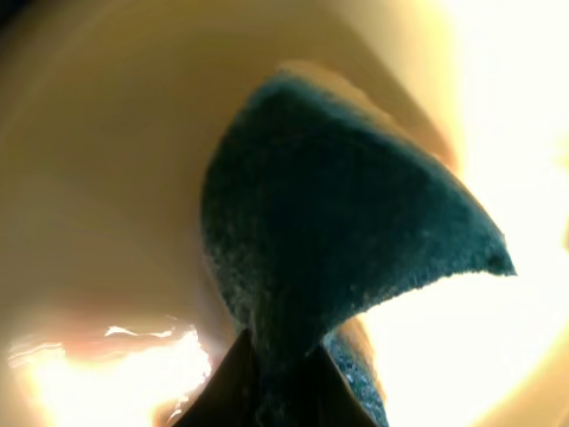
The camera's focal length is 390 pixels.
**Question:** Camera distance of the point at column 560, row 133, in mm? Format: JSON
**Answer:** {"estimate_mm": 115}

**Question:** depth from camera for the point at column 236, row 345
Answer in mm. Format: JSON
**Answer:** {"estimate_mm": 82}

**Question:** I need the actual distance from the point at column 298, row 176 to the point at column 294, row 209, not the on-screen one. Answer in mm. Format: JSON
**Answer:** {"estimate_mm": 9}

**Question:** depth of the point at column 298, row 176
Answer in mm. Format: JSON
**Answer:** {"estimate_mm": 97}

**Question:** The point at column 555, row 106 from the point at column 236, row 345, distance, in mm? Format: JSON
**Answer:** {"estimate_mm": 110}

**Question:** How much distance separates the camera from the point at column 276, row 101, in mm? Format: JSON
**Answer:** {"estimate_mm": 100}

